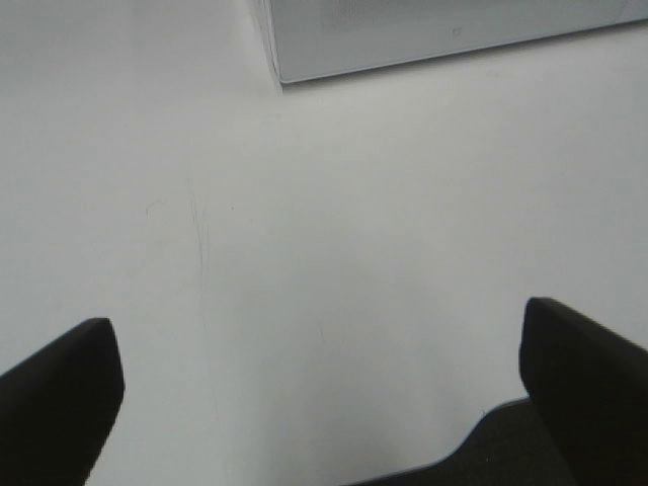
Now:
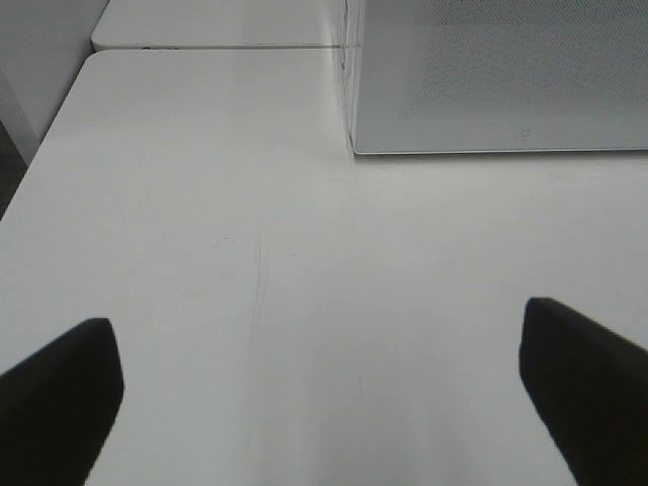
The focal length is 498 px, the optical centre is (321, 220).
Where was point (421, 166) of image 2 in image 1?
[354, 86]
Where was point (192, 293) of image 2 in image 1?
[129, 268]
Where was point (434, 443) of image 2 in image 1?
[404, 376]
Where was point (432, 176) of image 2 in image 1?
[367, 95]
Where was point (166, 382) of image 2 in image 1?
hidden
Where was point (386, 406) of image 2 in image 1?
[352, 349]
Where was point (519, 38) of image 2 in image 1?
out of view
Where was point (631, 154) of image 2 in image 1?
[567, 38]
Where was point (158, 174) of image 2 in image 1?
[65, 141]
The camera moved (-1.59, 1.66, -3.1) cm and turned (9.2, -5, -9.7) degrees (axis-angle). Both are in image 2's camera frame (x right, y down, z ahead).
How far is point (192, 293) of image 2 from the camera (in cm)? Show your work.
In image 1: (129, 268)
Lens distortion: small
Corrected for the turn = (129, 268) rotated by (-9.2, 5, 9.7) degrees = (162, 318)
Disparity in x = 162 − 192 = -30 px
Pixels from centre = 162 − 321 = -159 px
Depth = (focal length × move right − pixels from centre × move ahead) / disparity = (498 × (-1.59) − (-159) × (-3.1)) / (-30) = (-791.82 − 492.9) / (-30) = -1284.72 / (-30) = 42.8 cm
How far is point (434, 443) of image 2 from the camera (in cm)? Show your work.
In image 1: (404, 376)
Lens distortion: small
Corrected for the turn = (404, 376) rotated by (-9.2, 5, 9.7) degrees = (420, 490)
Disparity in y = 490 − 443 = 47 px
Pixels from centre = 490 − 220 = 270 px
Depth = (focal length × move down − pixels from centre × move ahead) / disparity = (498 × 1.66 − 270 × (-3.1)) / 47 = (826.68 − (-837)) / 47 = 1663.68 / 47 = 35.4 cm
